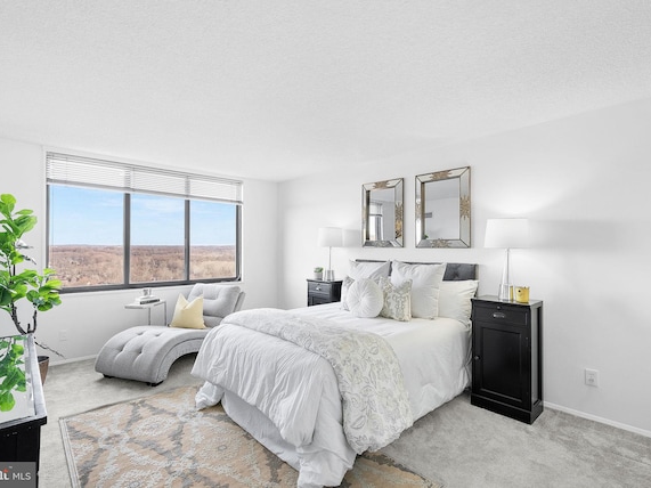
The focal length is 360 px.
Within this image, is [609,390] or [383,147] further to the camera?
[383,147]

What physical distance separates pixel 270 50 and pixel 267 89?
52cm

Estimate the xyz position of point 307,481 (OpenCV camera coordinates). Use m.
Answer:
(-0.10, 1.31, 1.98)

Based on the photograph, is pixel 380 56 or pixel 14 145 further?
pixel 14 145

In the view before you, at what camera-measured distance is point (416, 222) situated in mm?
4157

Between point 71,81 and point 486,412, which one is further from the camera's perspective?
point 486,412

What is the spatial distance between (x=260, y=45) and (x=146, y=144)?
2458 millimetres

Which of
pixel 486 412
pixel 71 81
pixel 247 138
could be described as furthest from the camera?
pixel 247 138

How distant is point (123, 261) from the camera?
465 centimetres

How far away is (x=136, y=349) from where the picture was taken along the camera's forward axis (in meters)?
3.54

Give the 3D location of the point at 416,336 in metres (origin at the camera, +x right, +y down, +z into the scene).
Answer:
(0.72, 0.73, 2.84)

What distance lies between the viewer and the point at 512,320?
117 inches

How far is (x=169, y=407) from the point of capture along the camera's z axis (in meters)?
3.00

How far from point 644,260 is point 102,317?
5.44 meters

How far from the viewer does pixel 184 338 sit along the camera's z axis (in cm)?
369

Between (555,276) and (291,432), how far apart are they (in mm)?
2593

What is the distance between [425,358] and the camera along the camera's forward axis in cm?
280

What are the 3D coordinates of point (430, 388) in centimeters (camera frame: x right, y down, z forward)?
(81, 112, 281)

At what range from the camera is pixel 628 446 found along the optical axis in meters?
2.54

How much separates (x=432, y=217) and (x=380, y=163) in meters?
1.04

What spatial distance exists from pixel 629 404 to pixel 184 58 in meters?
3.99

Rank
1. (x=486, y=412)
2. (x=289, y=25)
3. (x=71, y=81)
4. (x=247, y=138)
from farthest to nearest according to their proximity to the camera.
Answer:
(x=247, y=138) > (x=486, y=412) > (x=71, y=81) > (x=289, y=25)

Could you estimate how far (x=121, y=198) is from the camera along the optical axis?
4.66 metres
